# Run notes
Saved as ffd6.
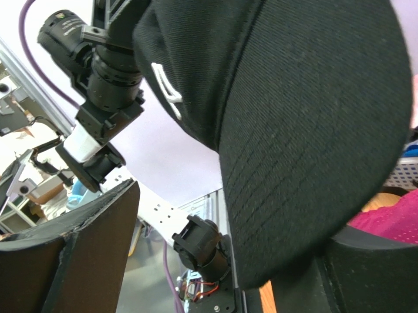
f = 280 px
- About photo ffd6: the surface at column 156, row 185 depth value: 88.7 centimetres
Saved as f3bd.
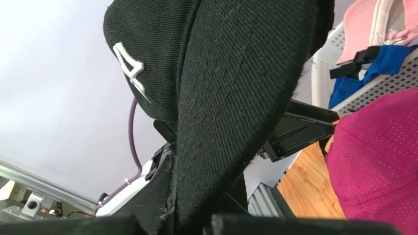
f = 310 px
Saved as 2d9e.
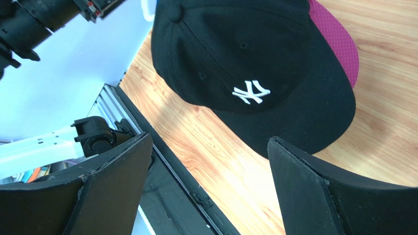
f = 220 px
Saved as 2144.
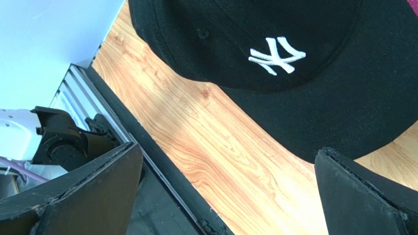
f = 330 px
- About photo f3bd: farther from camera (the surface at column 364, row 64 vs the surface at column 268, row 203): the surface at column 268, row 203
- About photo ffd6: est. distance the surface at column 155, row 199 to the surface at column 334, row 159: 51.9 centimetres
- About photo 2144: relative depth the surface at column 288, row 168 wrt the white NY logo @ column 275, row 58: 16.2 centimetres
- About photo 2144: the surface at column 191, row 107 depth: 51.5 centimetres
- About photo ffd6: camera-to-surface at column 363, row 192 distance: 6.3 centimetres
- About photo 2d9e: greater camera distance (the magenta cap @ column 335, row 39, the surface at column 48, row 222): the magenta cap @ column 335, row 39
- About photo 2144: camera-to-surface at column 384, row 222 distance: 8.0 centimetres
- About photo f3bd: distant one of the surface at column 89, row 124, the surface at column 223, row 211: the surface at column 89, row 124
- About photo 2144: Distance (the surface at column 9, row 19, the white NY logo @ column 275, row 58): 65.8 centimetres
